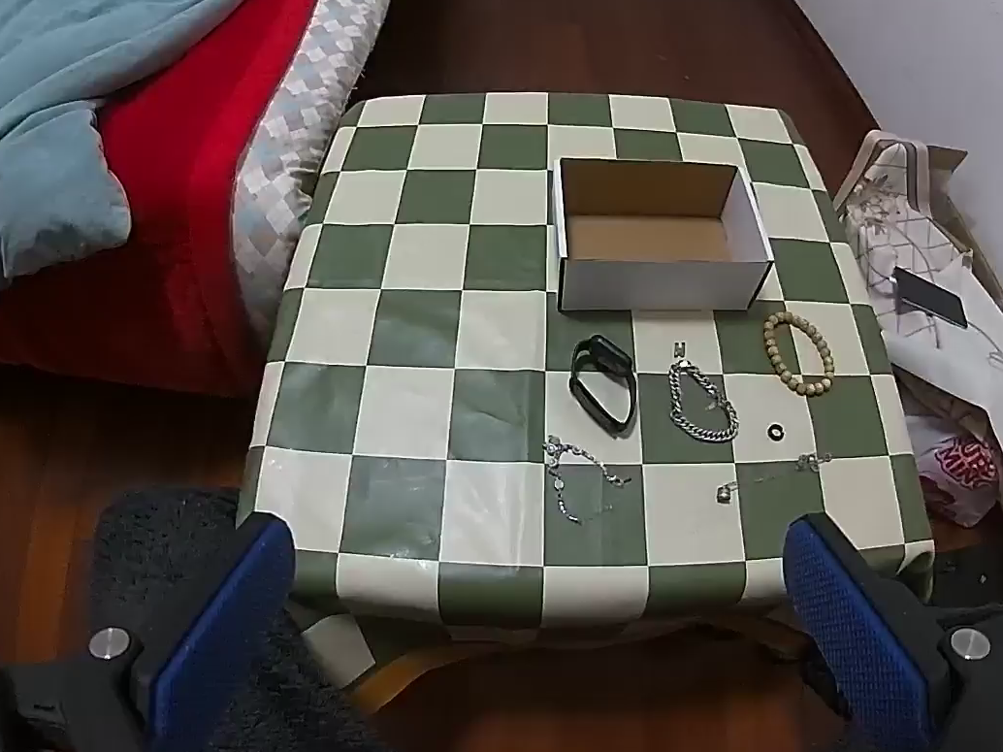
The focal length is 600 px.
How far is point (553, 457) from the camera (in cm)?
44.3
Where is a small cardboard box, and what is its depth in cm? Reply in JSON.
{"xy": [646, 233], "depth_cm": 56.3}
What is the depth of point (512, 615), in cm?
39.5
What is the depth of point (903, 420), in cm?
46.3
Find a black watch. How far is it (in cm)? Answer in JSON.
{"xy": [598, 351], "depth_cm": 46.9}
